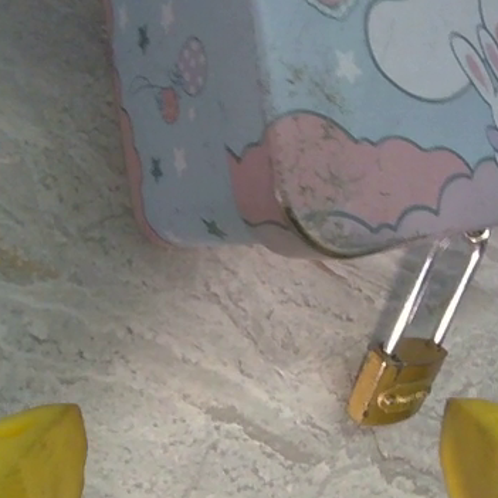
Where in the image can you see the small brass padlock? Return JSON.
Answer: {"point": [399, 378]}
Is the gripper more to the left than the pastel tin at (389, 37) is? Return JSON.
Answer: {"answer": true}
